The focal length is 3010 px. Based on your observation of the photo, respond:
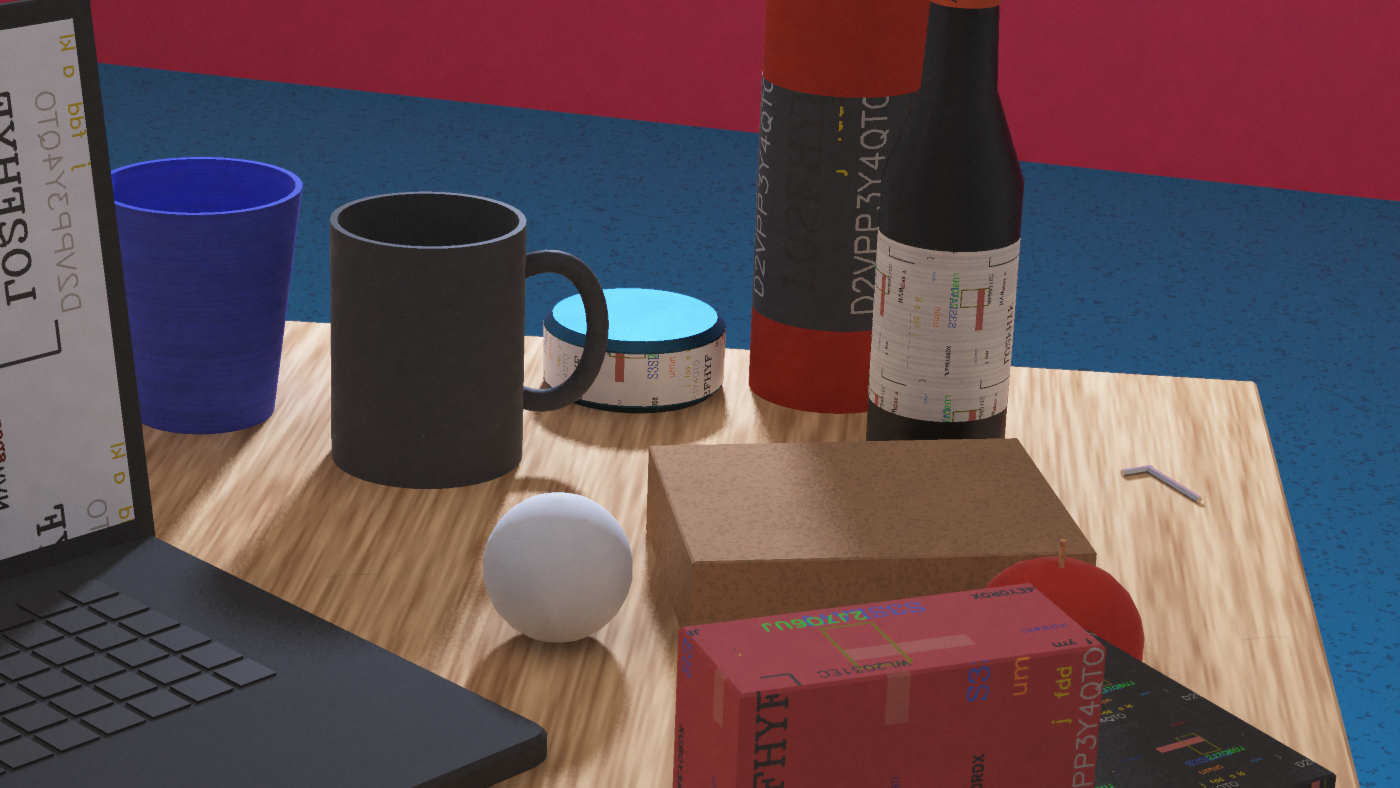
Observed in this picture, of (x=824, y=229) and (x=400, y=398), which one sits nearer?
(x=400, y=398)

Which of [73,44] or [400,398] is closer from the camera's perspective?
[73,44]

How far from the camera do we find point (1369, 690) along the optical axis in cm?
284.3

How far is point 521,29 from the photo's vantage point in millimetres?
4700

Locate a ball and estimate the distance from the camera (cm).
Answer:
(558, 567), 111.2 cm

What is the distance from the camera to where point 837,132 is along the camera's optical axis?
1.344 metres

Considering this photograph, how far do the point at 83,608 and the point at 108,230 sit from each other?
14.9 centimetres

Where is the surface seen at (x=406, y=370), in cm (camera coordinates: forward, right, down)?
(126.7, -12.3, -1.0)

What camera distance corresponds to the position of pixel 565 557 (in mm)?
1113

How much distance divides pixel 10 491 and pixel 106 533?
49 mm

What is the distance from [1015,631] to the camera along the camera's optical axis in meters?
0.720

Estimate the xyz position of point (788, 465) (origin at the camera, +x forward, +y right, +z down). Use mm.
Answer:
(1221, 36, 29)

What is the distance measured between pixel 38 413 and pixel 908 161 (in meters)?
0.367

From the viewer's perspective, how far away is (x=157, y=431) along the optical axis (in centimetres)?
133.8

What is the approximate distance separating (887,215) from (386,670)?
0.310m

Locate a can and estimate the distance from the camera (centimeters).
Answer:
[642,351], 136.7 centimeters

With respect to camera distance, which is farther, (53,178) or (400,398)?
(400,398)

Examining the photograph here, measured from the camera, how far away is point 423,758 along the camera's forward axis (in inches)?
40.35

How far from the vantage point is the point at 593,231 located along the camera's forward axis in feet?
13.565
